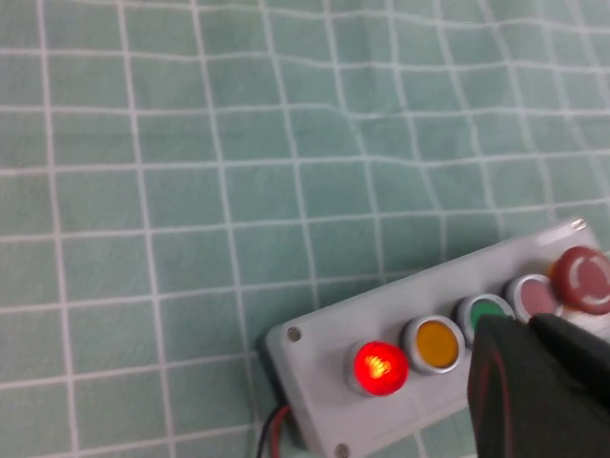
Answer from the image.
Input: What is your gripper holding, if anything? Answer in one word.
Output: Nothing
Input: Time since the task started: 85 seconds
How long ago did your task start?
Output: The task started 85 seconds ago.
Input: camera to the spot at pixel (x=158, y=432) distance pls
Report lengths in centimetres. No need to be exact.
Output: 31cm
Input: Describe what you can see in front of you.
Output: A grey box with a row of round coloured buttons, one of them glowing red, sits on a green cloth with a grid of white lines. Wires come out of one end of the box, and a dark gripper part shows at the lower right.
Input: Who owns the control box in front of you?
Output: I can't tell who owns it from the photo.
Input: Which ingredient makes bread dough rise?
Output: Yeast
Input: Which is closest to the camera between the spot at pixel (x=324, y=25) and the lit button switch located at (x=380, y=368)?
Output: the lit button switch located at (x=380, y=368)
